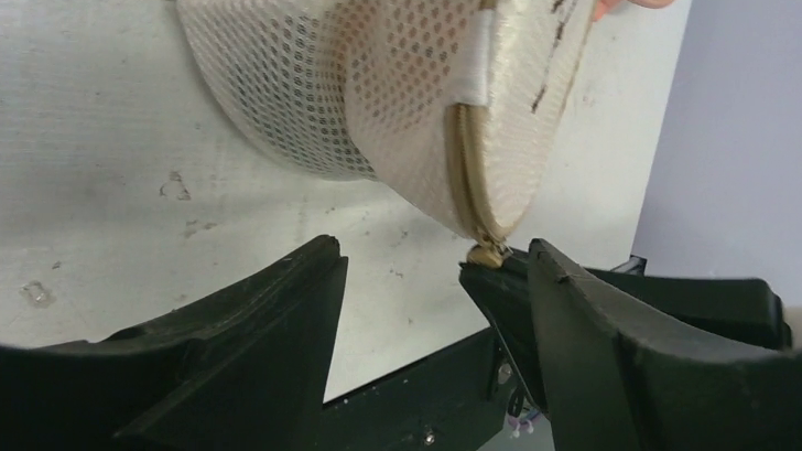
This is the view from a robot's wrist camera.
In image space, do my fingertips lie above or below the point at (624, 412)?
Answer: Above
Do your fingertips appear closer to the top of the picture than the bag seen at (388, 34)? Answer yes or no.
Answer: No
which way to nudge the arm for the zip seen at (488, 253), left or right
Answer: Right
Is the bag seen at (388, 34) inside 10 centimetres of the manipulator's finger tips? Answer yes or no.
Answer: Yes
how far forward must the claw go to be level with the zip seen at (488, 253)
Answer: About 2.5 centimetres
